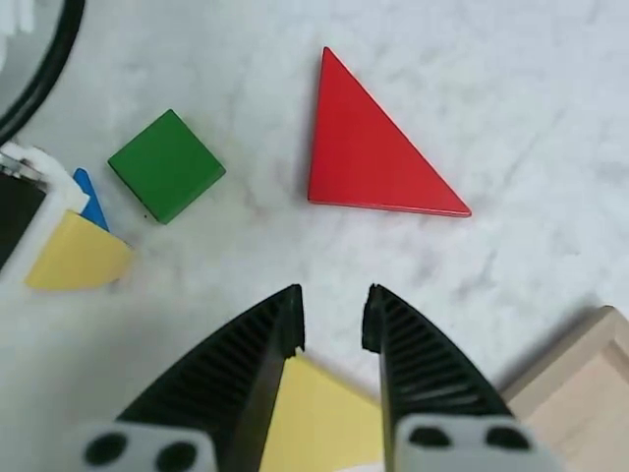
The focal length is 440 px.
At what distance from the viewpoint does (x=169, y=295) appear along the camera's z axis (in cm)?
18.8

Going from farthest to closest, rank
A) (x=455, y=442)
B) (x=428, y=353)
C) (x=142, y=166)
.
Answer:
(x=142, y=166) > (x=428, y=353) > (x=455, y=442)

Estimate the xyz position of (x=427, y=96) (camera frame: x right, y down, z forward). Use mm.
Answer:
(47, -63, 202)

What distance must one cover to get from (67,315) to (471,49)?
21.3 centimetres

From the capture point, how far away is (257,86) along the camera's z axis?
20.1 cm

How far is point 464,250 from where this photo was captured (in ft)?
0.636

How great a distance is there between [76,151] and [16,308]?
0.071m

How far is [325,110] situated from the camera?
195mm

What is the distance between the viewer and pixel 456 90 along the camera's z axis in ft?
0.665

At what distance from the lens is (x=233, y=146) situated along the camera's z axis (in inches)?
7.75

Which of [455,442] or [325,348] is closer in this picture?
[455,442]

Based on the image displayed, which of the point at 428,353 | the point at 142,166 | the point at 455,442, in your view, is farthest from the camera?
the point at 142,166

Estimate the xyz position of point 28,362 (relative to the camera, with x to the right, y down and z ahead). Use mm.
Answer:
(-122, 52, 183)

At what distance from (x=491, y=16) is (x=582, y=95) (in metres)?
0.056

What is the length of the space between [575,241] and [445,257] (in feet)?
0.189

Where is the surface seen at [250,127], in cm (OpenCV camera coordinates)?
(-3.3, -4.9, 19.8)

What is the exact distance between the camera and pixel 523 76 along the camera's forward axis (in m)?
0.204

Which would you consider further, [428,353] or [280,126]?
[280,126]

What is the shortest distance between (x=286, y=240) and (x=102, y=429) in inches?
4.84

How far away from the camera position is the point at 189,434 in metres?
0.077

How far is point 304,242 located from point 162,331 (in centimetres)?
7.0

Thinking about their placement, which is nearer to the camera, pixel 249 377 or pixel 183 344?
pixel 249 377

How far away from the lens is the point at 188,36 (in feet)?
0.666
